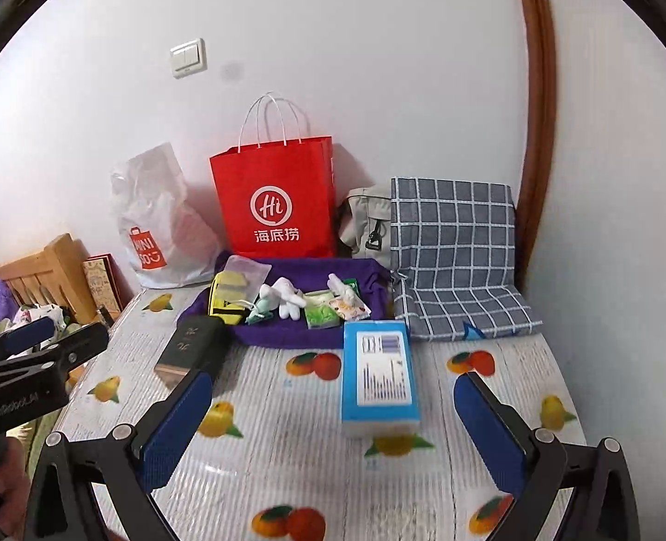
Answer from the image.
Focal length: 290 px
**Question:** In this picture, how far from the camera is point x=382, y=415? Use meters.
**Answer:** The range from the camera to point x=382, y=415 is 0.282 metres.

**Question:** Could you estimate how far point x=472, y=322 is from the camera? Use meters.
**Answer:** In this image, the depth of point x=472, y=322 is roughly 0.429 metres.

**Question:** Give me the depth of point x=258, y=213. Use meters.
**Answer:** Seen from the camera, point x=258, y=213 lies at a depth of 0.557 metres.

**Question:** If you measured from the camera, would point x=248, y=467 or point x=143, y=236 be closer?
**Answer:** Between point x=248, y=467 and point x=143, y=236, the one that comes first in depth is point x=248, y=467.

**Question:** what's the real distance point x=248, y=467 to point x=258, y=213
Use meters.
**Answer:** Measured point to point, point x=248, y=467 and point x=258, y=213 are 0.455 metres apart.

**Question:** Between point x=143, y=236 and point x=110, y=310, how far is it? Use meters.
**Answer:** The 3D distance between point x=110, y=310 and point x=143, y=236 comes to 0.579 metres.

